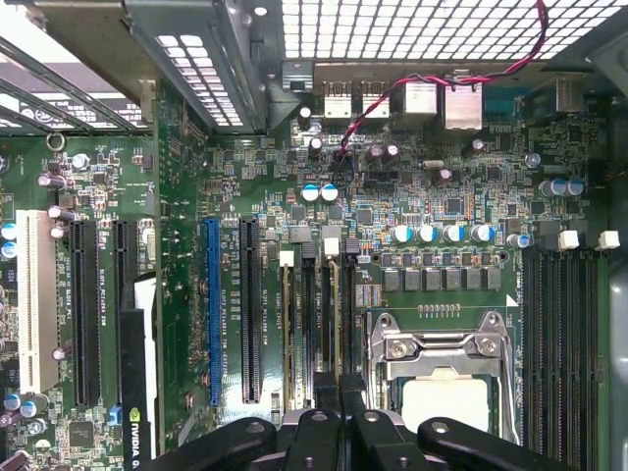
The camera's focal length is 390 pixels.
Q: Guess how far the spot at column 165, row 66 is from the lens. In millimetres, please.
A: 115 mm
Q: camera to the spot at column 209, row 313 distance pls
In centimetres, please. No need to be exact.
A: 18 cm
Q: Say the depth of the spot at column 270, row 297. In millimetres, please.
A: 196 mm
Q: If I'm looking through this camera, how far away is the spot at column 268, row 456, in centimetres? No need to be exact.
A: 10 cm
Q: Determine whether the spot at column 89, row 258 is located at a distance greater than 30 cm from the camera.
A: no
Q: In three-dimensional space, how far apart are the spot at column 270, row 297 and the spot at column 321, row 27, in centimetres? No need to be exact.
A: 12 cm
